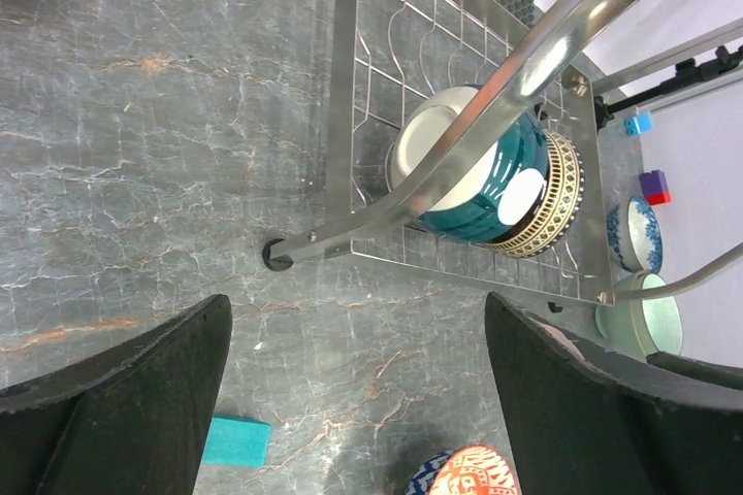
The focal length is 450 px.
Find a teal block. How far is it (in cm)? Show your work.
Position in the image: (237, 440)
Opposite edges: (234, 465), (238, 418)
Size in the image = √((238 - 234)² + (465 - 418)²) = 47 px
Real size ≈ 2.7 cm
Depth = focal length × real size / size in the image = 450 × 2.7 / 47 = 25.9 cm
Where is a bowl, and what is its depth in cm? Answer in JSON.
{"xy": [623, 217], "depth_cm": 61.1}
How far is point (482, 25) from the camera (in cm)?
55.0
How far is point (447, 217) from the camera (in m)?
0.302
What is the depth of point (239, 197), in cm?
31.4
